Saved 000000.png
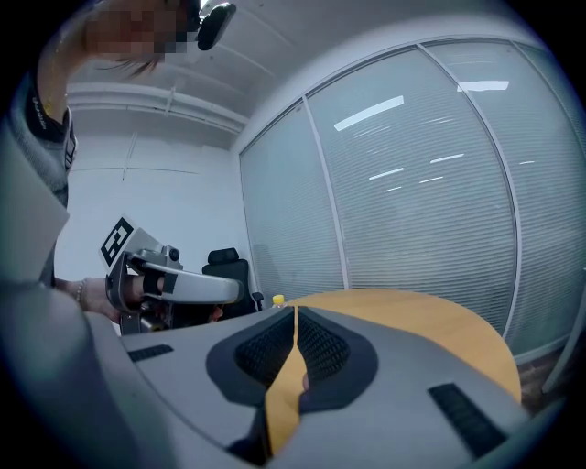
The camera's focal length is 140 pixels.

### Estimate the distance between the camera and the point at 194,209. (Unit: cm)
141.4 centimetres.

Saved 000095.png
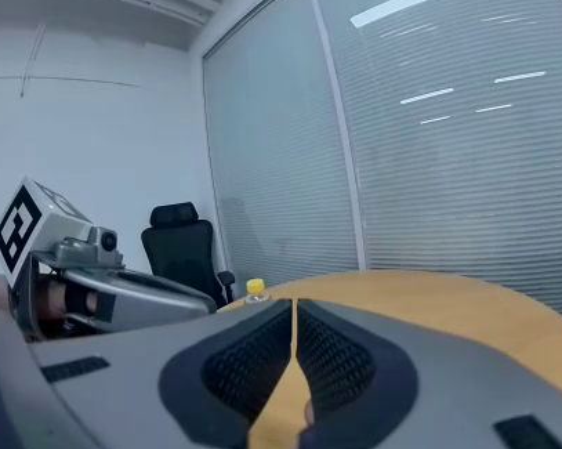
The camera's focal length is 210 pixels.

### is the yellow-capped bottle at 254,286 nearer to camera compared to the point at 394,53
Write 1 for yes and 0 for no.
1

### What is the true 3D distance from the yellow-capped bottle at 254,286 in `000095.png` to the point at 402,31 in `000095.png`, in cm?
104.7 centimetres.

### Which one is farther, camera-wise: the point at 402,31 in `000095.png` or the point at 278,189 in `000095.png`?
The point at 278,189 in `000095.png`.

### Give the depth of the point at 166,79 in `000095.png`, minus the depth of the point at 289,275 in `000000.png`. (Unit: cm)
23.9 centimetres.

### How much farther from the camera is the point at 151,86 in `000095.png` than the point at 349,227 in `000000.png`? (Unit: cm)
52.7 centimetres.

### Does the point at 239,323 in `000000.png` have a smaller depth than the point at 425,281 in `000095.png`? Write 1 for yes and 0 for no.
1

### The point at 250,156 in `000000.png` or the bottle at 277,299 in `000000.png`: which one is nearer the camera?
The bottle at 277,299 in `000000.png`.

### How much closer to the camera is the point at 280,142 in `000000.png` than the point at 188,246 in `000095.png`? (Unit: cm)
32.0 centimetres.

